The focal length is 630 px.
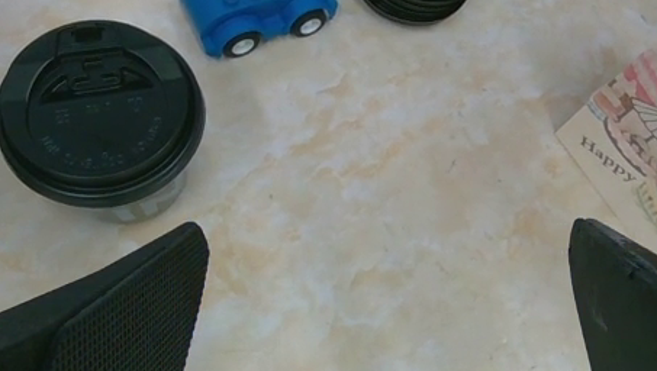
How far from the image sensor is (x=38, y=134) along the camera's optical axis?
0.28 m

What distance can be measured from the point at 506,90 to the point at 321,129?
140 mm

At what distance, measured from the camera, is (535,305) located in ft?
1.28

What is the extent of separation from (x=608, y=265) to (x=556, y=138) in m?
0.34

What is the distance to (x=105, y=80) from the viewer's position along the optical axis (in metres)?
0.30

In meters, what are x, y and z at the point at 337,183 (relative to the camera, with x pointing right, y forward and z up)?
(0.006, 0.400, 0.002)

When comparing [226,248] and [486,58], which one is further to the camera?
[486,58]

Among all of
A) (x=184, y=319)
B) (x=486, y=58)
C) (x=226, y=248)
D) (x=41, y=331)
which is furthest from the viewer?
(x=486, y=58)

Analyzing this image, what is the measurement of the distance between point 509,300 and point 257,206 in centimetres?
16.8

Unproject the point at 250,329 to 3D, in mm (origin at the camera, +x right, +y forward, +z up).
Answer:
(-43, 364, -81)

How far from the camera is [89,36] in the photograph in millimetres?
294

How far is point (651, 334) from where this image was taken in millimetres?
99

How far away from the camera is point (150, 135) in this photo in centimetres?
28.7

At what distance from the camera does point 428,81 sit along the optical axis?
43.5cm

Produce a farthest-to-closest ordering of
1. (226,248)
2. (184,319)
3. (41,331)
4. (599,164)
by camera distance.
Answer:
1. (599,164)
2. (226,248)
3. (184,319)
4. (41,331)

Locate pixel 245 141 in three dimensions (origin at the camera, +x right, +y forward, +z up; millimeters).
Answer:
(-51, 402, 28)

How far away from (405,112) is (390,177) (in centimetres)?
4.9

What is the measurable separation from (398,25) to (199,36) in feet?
0.46

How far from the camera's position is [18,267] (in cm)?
36.1

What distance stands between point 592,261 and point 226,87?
0.32 m

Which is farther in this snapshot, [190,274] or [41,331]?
[190,274]

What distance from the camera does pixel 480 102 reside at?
0.43 metres
